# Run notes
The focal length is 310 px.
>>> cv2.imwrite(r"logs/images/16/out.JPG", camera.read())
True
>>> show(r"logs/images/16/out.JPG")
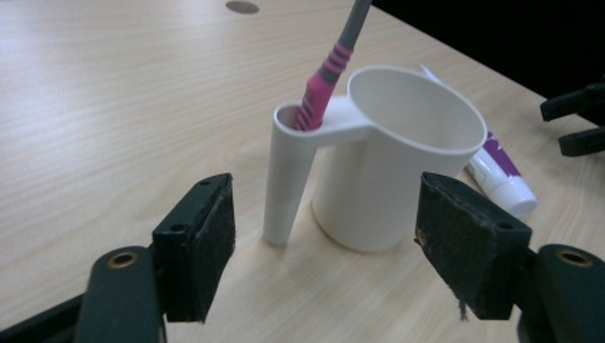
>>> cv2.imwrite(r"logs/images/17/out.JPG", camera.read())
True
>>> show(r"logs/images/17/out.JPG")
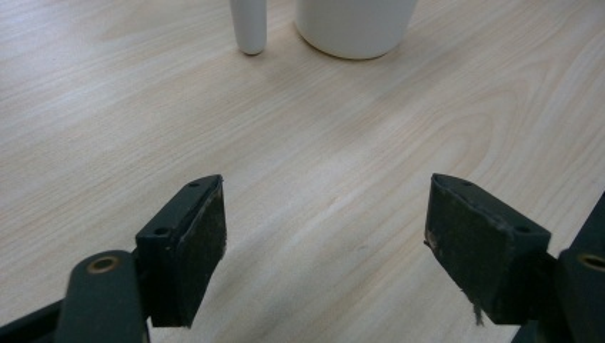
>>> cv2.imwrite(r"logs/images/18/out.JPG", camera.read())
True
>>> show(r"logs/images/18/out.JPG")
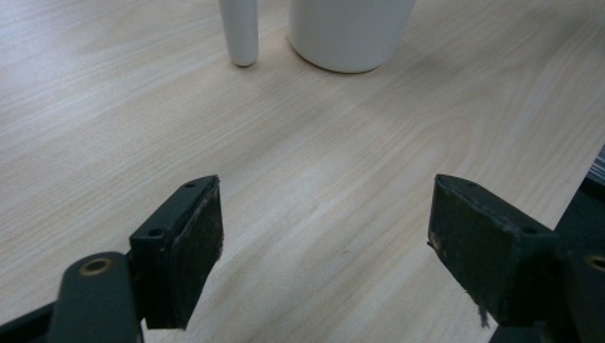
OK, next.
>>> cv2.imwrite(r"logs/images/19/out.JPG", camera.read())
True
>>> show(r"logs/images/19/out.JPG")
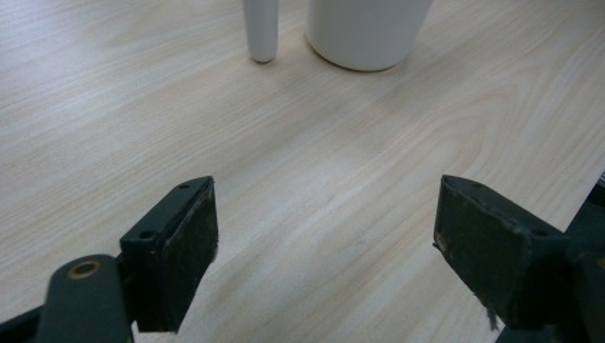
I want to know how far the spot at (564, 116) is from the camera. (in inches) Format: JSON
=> {"value_in": 7.4}
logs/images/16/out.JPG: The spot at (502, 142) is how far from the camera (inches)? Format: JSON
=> {"value_in": 13.4}
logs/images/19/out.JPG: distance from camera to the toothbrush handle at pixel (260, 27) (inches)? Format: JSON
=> {"value_in": 6.6}
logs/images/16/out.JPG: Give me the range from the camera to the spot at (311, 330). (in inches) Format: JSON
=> {"value_in": 6.6}
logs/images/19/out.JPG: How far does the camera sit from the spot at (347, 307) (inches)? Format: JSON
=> {"value_in": 4.6}
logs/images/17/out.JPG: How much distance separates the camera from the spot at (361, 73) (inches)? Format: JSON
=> {"value_in": 7.2}
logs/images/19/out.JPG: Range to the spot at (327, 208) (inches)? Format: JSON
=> {"value_in": 5.5}
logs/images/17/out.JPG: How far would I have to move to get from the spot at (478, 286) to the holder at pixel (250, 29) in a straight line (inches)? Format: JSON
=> {"value_in": 6.1}
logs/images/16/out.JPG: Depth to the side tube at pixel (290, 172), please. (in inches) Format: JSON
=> {"value_in": 5.6}
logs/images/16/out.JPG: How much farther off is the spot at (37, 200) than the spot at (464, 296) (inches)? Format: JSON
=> {"value_in": 4.4}
